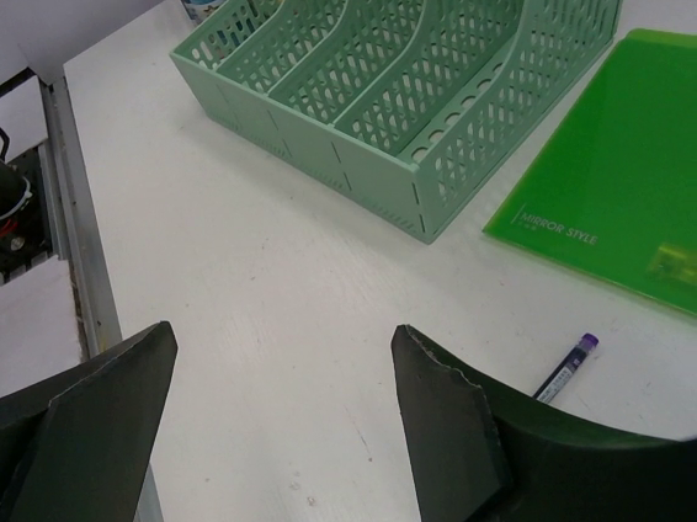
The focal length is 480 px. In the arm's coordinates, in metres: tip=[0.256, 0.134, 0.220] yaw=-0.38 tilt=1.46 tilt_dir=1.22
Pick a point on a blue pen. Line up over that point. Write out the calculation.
Blue pen: at (562, 374)
Spot straight below the gripper: (387, 470)
Offset right in the picture ≈ 0.117 m
Offset up in the picture ≈ 0.048 m
Picture right, in the arm's axes = (cos(yaw), sin(yaw)) = (cos(-0.38), sin(-0.38)) = (0.929, -0.371)
Picture up, in the arm's axes = (-sin(yaw), cos(yaw)) = (0.371, 0.929)
Move = offset right × picture right + offset up × picture up = 0.117 × (0.929, -0.371) + 0.048 × (0.371, 0.929) = (0.127, 0.001) m
Goal = tip + move = (0.256, 0.134) + (0.127, 0.001) = (0.383, 0.135) m
Length of the move = √(0.127² + 0.001²) = 0.127 m
Lined up already (within 0.02 m)? 0.127 ≥ 0.02, so no
